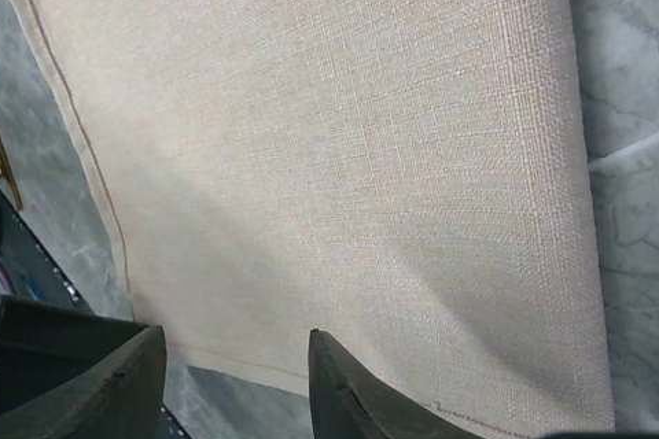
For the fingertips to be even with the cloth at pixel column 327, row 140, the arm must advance 6.8 centimeters.
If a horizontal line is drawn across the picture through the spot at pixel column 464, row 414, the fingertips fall above it.
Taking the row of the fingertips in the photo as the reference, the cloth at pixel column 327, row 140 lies above it.
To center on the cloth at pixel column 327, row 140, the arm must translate right.
